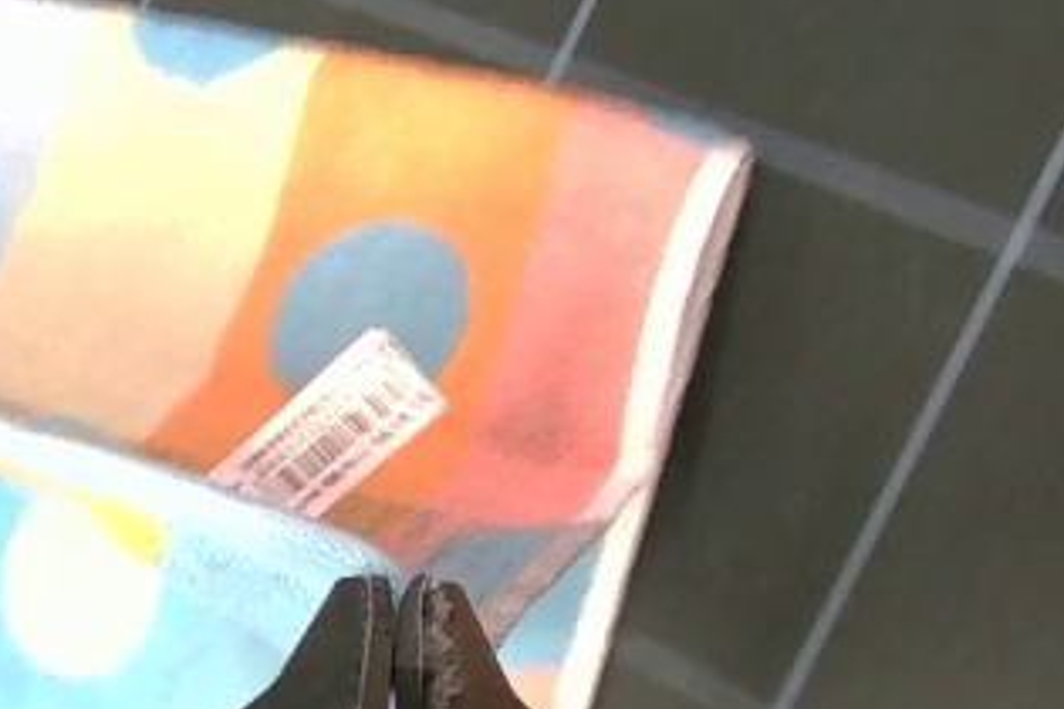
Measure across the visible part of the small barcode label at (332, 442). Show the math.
Physical size ≈ 2.4 cm
Edge pixels: (294, 399), (364, 477)
Size in the image = √((364 - 294)² + (477 - 399)²) = 105 px
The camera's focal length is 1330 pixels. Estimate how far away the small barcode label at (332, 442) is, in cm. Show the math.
Distance = focal length × physical size / size in the image = 1330 × 2.4 / 105 = 30.4 cm
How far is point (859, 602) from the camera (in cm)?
26.6
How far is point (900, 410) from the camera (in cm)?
26.7
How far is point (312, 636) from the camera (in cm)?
12.3
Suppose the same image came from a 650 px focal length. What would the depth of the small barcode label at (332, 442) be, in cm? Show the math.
Distance = focal length × physical size / size in the image = 650 × 2.4 / 105 = 14.9 cm
